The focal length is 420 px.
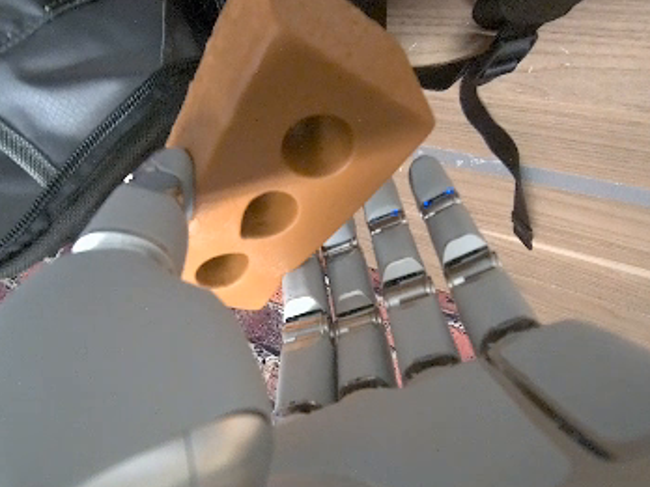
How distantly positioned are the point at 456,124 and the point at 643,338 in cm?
35.6

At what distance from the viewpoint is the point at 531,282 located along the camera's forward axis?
50.6 cm

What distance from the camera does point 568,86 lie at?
0.994 feet

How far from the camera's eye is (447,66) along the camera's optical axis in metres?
0.323

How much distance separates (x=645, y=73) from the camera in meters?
0.278

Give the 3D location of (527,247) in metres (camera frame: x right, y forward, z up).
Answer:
(0.203, 0.433, -0.006)

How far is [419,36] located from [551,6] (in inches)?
3.95

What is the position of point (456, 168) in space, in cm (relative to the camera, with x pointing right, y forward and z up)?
(12.4, 41.2, 6.3)

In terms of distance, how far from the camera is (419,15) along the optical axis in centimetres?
31.0

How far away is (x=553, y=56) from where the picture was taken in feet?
0.960

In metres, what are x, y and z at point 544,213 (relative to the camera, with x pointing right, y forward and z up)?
(0.205, 0.407, 0.023)

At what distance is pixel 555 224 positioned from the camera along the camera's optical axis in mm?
413

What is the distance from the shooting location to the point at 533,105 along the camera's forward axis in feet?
1.067

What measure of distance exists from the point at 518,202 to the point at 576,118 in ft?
0.310

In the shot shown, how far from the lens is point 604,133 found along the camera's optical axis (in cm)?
32.0
